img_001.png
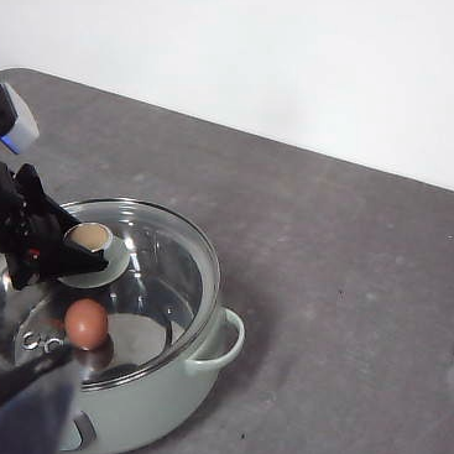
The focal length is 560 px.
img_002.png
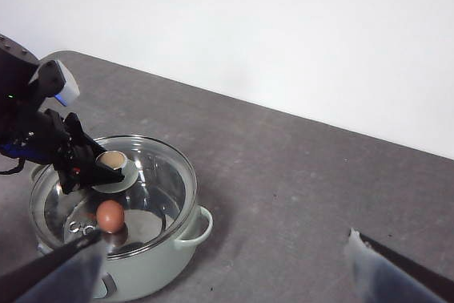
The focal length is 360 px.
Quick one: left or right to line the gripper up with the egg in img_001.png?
left
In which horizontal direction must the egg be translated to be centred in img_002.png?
right
